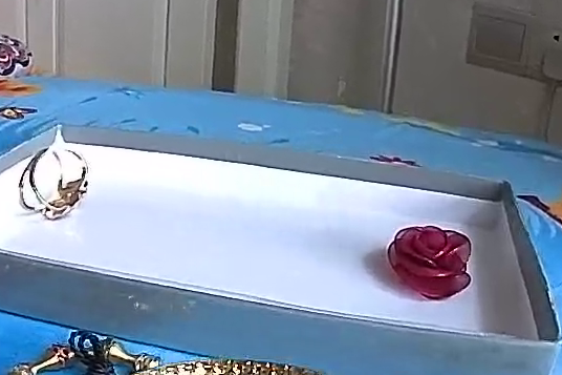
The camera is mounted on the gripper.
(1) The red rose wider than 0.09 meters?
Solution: no
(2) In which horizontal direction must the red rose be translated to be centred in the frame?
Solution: left
